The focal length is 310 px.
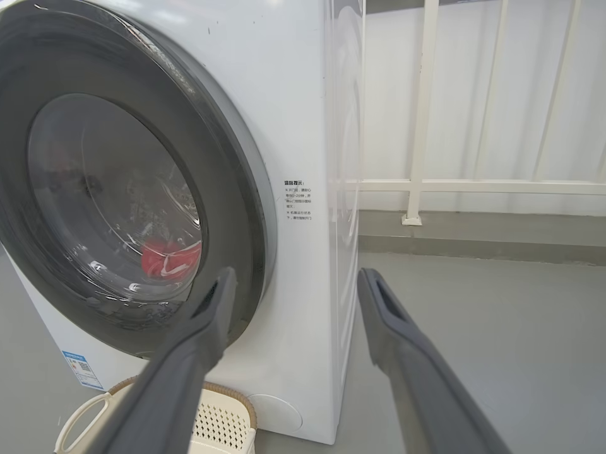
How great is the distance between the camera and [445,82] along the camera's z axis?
113.5 centimetres

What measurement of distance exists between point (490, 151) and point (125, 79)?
4.024ft

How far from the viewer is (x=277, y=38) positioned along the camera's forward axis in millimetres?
294

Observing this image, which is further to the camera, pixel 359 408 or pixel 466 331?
pixel 466 331

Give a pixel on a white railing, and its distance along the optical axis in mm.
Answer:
[514, 186], 1167 mm

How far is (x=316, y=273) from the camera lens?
383mm

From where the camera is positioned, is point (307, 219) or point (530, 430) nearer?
point (307, 219)

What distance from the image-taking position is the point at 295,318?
1.376ft

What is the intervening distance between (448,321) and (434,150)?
0.674 meters

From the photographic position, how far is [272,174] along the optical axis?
0.347 m

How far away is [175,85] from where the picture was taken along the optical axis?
0.283 meters

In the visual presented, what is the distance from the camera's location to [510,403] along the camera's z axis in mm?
612

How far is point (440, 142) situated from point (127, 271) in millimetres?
1142

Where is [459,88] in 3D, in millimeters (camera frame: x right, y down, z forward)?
(541, -479, 1130)

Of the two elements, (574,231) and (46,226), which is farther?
(574,231)

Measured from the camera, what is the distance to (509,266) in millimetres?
1088

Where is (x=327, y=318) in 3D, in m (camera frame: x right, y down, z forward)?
(0.033, 0.123, 0.407)

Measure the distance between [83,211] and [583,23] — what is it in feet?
4.727
